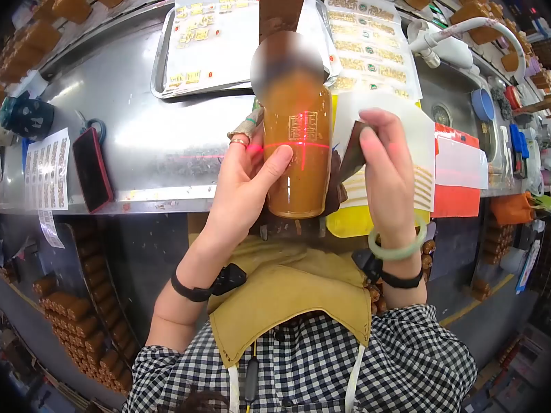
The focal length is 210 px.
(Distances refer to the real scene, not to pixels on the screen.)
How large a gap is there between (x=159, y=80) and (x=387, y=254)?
463 mm

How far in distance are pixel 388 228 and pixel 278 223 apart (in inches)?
7.30

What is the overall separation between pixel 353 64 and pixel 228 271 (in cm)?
44.1

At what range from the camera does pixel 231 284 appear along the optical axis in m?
0.300

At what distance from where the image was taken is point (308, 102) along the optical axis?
8.72 inches

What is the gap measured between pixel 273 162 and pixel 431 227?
976mm

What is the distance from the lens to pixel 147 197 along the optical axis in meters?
0.332

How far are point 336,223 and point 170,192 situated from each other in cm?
29.1

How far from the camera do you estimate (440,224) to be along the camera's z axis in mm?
1008

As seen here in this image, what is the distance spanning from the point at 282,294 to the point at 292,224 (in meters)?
0.153

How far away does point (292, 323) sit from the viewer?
0.758ft

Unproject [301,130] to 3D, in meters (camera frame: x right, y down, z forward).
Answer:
(0.027, -0.080, 0.211)

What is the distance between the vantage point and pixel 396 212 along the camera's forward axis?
17.7 cm

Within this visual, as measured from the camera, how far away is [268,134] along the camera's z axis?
238 millimetres

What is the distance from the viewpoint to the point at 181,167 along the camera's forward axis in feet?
1.105

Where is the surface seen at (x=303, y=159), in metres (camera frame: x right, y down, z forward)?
(0.030, -0.051, 0.223)

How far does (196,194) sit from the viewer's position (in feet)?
1.128

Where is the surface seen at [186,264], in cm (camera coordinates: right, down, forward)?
(-11.0, 7.2, 23.8)
